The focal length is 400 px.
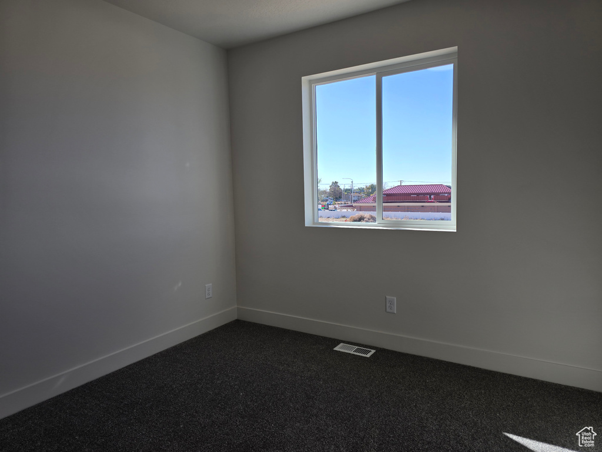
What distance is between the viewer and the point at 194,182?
3.37 m

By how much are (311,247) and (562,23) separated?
219cm

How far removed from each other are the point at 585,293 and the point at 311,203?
2006 mm

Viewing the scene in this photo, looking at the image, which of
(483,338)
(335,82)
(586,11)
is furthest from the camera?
(335,82)

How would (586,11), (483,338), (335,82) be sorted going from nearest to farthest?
1. (586,11)
2. (483,338)
3. (335,82)

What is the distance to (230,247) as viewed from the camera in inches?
147

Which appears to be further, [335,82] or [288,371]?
[335,82]

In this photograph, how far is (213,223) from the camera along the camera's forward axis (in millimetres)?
3561

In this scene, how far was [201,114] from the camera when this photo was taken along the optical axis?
134 inches

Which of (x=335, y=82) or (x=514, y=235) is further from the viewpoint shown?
(x=335, y=82)

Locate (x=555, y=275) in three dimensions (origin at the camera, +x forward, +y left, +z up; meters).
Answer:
(2.39, -1.50, -0.29)

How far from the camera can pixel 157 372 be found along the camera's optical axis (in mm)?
2693

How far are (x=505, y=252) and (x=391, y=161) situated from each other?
39.9 inches

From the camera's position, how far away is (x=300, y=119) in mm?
3318

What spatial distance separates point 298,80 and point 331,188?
36.0 inches

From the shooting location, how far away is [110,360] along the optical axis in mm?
2723

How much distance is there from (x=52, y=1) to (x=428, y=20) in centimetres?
233

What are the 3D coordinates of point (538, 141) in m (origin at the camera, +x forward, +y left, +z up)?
(2.38, -1.40, 0.50)

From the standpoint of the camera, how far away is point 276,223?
138 inches

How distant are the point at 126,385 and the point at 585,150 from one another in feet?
10.0

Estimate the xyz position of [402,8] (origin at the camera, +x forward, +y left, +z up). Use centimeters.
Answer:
(276, -69, 148)

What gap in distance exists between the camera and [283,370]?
105 inches

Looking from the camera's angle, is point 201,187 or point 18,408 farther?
point 201,187
